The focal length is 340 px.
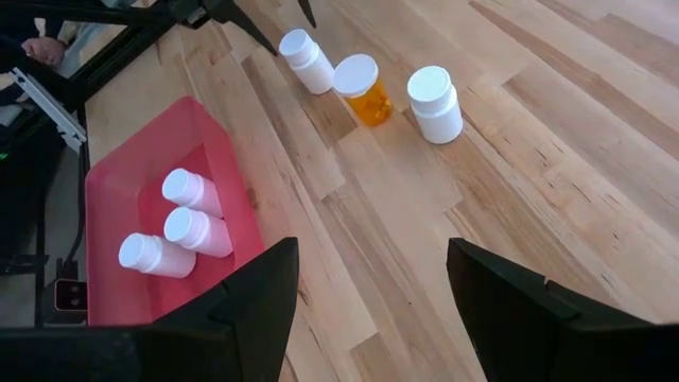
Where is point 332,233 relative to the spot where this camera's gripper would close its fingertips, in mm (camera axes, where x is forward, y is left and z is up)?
(240, 24, -25)

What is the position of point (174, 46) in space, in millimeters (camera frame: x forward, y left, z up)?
(610, 306, 258)

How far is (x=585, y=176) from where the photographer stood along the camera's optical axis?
0.276 metres

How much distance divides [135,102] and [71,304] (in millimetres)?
344

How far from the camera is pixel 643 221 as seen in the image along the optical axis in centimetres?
25.0

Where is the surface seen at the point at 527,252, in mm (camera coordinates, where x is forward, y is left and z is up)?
(273, -145, -49)

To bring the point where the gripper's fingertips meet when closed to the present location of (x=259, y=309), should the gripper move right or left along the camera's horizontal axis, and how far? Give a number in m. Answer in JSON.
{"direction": "left", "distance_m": 0.028}

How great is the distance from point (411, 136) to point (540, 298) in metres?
0.298

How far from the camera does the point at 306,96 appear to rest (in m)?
0.433

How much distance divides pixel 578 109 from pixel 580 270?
0.138 metres

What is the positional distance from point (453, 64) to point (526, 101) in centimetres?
8.7

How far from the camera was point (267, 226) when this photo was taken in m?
0.384

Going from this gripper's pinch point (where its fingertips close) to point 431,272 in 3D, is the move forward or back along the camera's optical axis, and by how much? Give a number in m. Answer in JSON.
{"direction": "forward", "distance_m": 0.188}

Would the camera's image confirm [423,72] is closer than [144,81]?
Yes

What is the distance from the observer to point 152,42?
64.4 centimetres

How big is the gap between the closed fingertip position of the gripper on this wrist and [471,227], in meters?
0.213

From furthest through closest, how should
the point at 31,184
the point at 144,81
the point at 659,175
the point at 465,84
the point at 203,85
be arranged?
the point at 31,184 > the point at 144,81 > the point at 203,85 > the point at 465,84 > the point at 659,175

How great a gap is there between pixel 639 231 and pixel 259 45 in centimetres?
49.7

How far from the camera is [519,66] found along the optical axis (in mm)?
333

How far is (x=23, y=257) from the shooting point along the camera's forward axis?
6.362ft

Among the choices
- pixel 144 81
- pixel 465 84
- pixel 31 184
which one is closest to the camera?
pixel 465 84

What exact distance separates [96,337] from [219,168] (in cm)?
36.1

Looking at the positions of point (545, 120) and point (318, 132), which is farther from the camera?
point (318, 132)

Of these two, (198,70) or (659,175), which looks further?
(198,70)

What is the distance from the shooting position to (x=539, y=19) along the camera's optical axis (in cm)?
34.2

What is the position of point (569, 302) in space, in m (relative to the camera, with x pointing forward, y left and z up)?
(0.065, -0.042, -0.021)

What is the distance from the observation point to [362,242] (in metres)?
0.333
